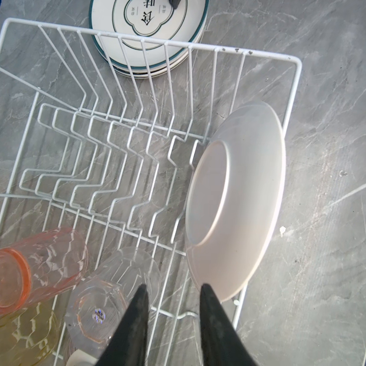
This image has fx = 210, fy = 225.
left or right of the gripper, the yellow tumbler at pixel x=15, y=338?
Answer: Left.
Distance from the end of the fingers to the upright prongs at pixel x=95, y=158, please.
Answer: 28.4 cm.
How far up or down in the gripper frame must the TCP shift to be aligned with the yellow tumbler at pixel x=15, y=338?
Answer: 18.4 cm down.
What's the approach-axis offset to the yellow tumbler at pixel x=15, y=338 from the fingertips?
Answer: 8.2 cm.
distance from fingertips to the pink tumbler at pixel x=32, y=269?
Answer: 19.9 cm.
